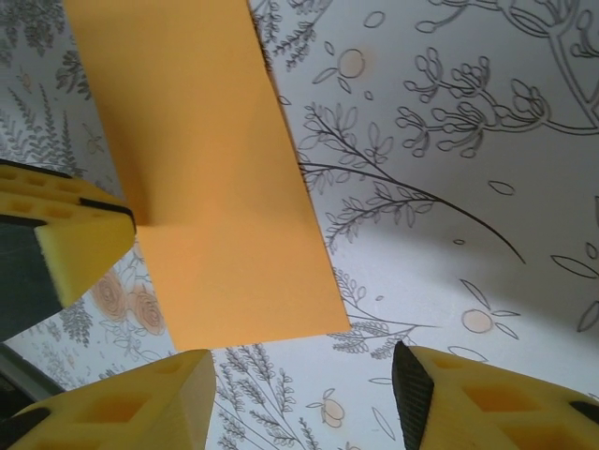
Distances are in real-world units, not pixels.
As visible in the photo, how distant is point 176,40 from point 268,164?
2.67 inches

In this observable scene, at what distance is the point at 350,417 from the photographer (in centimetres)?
14.8

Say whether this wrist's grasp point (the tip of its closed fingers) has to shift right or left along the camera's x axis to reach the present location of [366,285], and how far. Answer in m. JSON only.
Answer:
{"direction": "right", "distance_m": 0.022}

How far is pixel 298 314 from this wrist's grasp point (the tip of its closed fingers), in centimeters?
5.7

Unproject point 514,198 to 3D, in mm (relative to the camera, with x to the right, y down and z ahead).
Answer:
(59, -7, 100)

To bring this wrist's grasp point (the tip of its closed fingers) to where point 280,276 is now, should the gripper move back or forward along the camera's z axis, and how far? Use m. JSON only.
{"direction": "forward", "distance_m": 0.056}

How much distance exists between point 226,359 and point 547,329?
13.8 cm

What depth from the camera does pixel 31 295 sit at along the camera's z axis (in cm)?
13.4

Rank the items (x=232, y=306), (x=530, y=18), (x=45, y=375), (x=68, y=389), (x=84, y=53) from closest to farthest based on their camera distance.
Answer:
(x=530, y=18)
(x=232, y=306)
(x=84, y=53)
(x=68, y=389)
(x=45, y=375)

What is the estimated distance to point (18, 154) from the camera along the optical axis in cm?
25.4

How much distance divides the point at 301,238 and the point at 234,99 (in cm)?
6.0

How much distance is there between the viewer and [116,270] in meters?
0.219

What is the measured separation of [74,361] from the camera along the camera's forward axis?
283 millimetres

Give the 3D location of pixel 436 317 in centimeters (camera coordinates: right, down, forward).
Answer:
(4.4, 3.0, 11.9)

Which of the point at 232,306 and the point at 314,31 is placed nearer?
the point at 314,31

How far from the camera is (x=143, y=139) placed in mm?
173

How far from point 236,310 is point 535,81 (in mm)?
139

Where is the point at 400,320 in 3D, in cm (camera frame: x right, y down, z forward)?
(3.4, 3.3, 12.7)

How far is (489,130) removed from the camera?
100 mm

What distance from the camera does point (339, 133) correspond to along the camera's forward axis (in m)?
0.123

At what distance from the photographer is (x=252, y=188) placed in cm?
14.7

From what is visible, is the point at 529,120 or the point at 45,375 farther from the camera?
the point at 45,375

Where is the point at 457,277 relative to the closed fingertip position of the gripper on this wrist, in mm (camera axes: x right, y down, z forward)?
(47, -19, 20)

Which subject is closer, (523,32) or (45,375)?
(523,32)

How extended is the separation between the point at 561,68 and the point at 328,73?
6.4cm

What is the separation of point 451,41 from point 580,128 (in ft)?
0.131

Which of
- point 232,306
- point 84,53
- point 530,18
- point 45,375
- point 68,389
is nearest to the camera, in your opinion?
point 530,18
